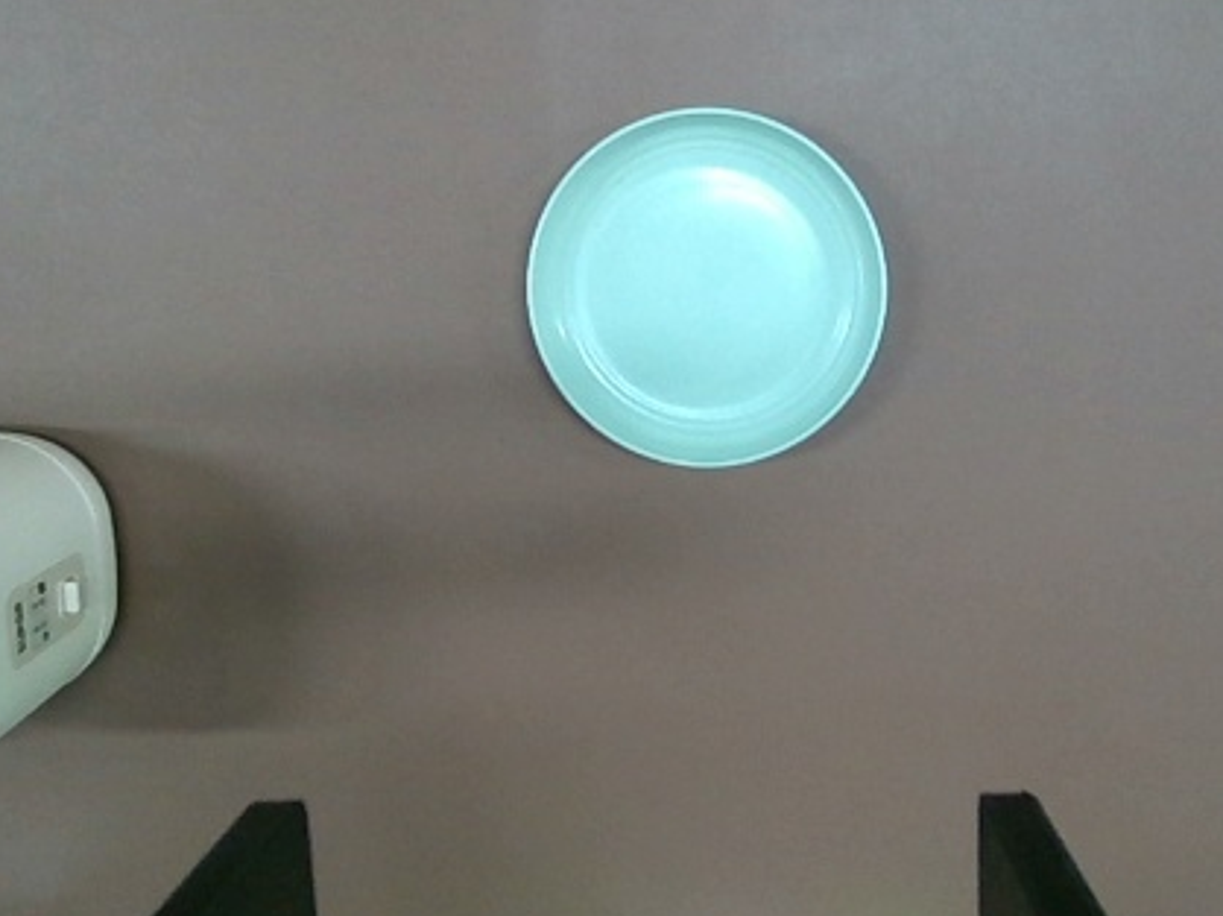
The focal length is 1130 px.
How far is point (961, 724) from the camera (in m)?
0.695
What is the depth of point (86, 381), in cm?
66.6
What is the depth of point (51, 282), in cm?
65.5
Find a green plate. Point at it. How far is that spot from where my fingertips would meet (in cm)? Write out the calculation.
Where the fingertips would meet: at (656, 785), depth ~ 15.5 cm
Green plate: at (703, 276), depth ~ 63.7 cm
Forward = object depth - fingertip depth = 63.7 - 15.5 = 48.2 cm
Right of the fingertips ~ -0.3 cm
Down from the fingertips ~ -12.1 cm
Total distance = sqrt(forward**2 + right**2 + down**2) = sqrt(48.2**2 + (-0.3)**2 + (-12.1)**2) = 49.7 cm
